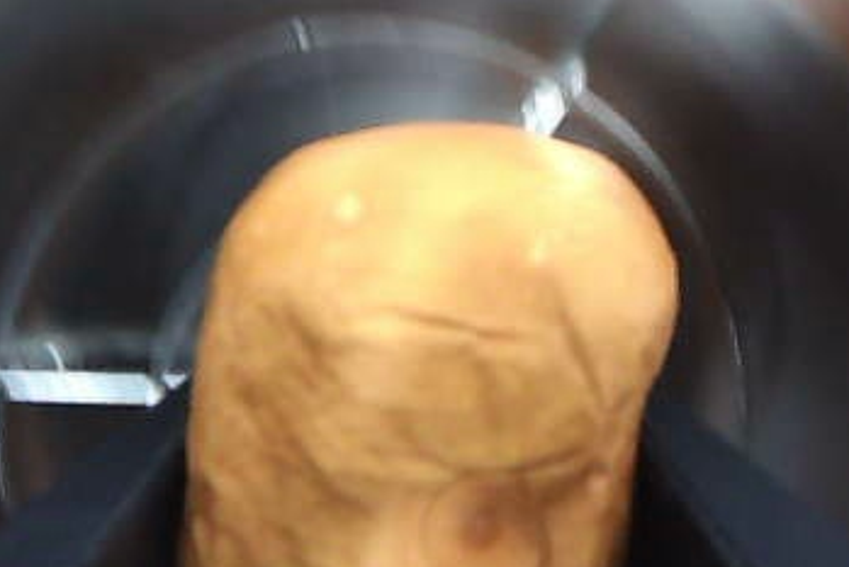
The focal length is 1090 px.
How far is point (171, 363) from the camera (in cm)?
15.4
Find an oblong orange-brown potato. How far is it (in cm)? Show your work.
Position in the image: (441, 310)
Edge pixels: (192, 420), (634, 448)
Size in pixels = √((634 − 192)² + (448 − 420)²) = 443 px
Real size ≈ 3.7 cm
Depth = focal length × real size / size in pixels = 1090 × 3.7 / 443 = 9.1 cm
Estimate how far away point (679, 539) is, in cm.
9.1
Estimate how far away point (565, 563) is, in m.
0.09
